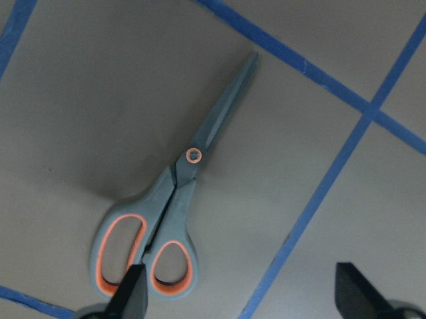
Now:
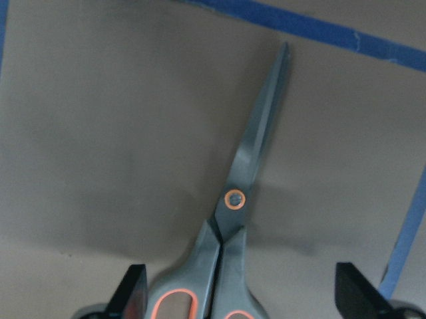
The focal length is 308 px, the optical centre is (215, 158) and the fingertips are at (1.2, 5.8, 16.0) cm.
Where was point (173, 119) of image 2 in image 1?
[162, 84]
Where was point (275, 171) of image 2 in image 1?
[228, 144]
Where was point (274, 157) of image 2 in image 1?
[230, 132]
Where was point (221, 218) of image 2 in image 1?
[180, 168]
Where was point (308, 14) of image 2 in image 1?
[277, 38]
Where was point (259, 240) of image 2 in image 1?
[203, 192]
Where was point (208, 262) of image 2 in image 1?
[162, 198]
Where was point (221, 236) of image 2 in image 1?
[176, 181]
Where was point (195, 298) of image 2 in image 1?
[145, 224]
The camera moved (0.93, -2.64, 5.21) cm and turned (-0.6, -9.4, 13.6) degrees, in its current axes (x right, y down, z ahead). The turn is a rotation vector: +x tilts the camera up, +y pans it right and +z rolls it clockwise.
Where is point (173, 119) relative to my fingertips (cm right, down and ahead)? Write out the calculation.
In image 1: (162, 84)
Lens distortion: small
Without the rotation = (162, 84) rotated by (0.6, 9.4, -13.6) degrees = (197, 90)
Parallax in y = 90 - 119 = -29 px
Pixels from centre = 90 - 158 = -68 px
Depth = (focal length * move down - pixels from centre * move ahead) / parallax = (308 * (-2.64) - (-68) * 5.21) / (-29) = (-813.12 - (-354.28)) / (-29) = -458.84 / (-29) = 15.8 cm
Right of the camera = (x - centre x) * depth / focal length = (173 - 215) * 15.8 / 308 = -2.2 cm
Down from the camera = (y - centre y) * depth / focal length = (119 - 158) * 15.8 / 308 = -2.0 cm
Offset = (right, down, depth) - fingertips = (-2.2, -2.0, 15.8) - (1.2, 5.8, 16.0) = (-3.4, -7.8, -0.2) cm
Between the fingers? no
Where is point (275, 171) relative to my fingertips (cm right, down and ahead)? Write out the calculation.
In image 1: (228, 144)
Lens distortion: small
Without the rotation = (228, 144) rotated by (0.6, 9.4, -13.6) degrees = (275, 132)
Parallax in y = 132 - 171 = -39 px
Pixels from centre = 132 - 158 = -26 px
Depth = (focal length * move down - pixels from centre * move ahead) / parallax = (308 * (-2.64) - (-26) * 5.21) / (-39) = (-813.12 - (-135.46)) / (-39) = -677.66 / (-39) = 17.4 cm
Right of the camera = (x - centre x) * depth / focal length = (275 - 215) * 17.4 / 308 = 3.4 cm
Down from the camera = (y - centre y) * depth / focal length = (171 - 158) * 17.4 / 308 = 0.7 cm
Offset = (right, down, depth) - fingertips = (3.4, 0.7, 17.4) - (1.2, 5.8, 16.0) = (2.2, -5.1, 1.4) cm
Between the fingers? no
